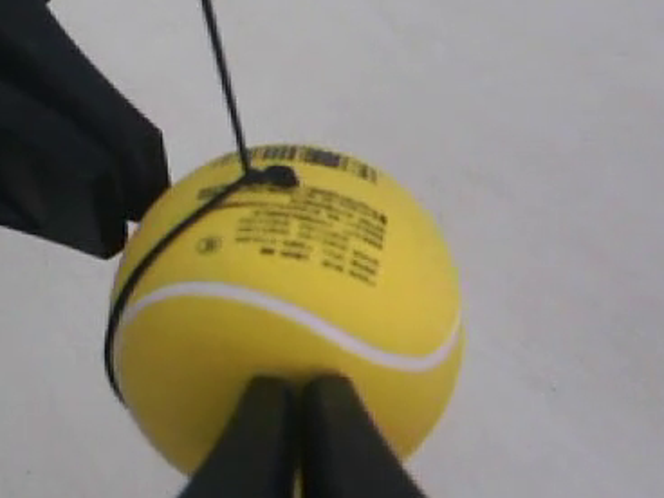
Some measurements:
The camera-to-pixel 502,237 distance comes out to 38.1 cm.
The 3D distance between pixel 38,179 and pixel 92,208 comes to 1.1 cm.
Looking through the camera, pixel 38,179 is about 14.5 cm away.
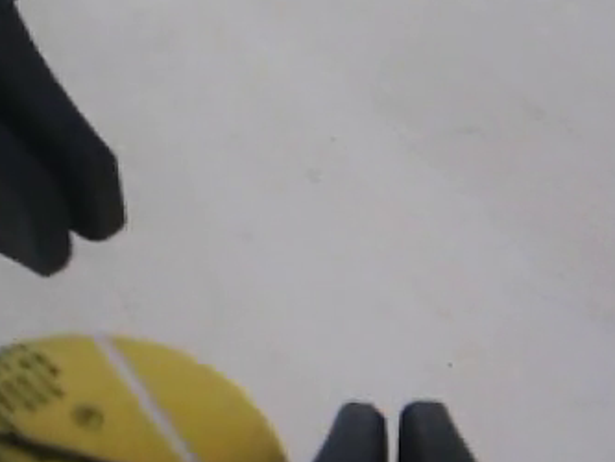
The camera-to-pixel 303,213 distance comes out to 37.5 cm.
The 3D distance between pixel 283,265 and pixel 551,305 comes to 10.4 cm.
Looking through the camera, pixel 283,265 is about 35.5 cm away.
